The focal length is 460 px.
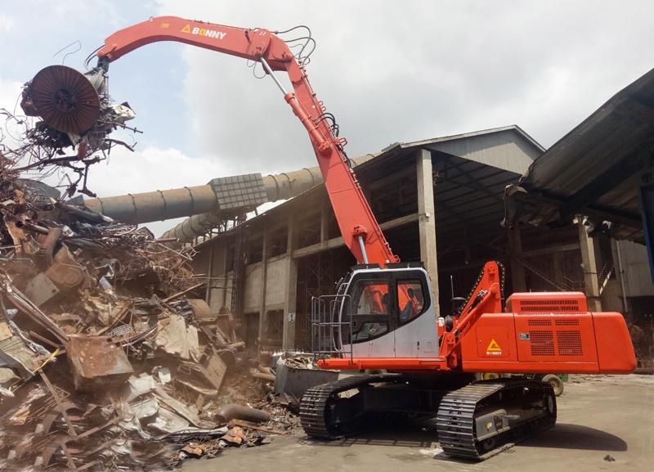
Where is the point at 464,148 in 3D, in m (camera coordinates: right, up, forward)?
(4.44, 2.82, 14.84)

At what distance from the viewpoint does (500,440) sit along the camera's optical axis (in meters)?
6.72

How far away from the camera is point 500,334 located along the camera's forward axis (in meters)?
6.80

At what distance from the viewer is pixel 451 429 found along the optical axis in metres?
6.06

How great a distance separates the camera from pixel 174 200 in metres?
18.5

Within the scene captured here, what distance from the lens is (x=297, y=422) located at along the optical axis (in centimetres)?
909

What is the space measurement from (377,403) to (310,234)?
48.1ft

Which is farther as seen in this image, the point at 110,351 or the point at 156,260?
the point at 156,260

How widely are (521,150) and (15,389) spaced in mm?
16105

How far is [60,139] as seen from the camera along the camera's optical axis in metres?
9.83

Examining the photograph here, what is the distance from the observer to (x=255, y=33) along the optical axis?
11297 mm

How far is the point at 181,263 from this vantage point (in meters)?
13.3

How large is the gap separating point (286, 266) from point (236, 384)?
10.1 metres

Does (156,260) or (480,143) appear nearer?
(156,260)

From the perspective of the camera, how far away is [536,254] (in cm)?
2127

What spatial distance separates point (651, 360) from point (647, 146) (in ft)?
52.8

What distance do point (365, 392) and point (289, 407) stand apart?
2461mm

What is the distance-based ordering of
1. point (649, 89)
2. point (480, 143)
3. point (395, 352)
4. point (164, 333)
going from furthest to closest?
1. point (480, 143)
2. point (164, 333)
3. point (395, 352)
4. point (649, 89)

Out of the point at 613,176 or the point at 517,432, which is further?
the point at 517,432

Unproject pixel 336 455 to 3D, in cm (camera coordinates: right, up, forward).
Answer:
(13, -310, 651)

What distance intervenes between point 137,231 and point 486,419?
10.1 metres

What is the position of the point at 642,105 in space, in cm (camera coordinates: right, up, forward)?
(304, 126, 442)

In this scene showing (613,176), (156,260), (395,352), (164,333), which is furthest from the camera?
(156,260)
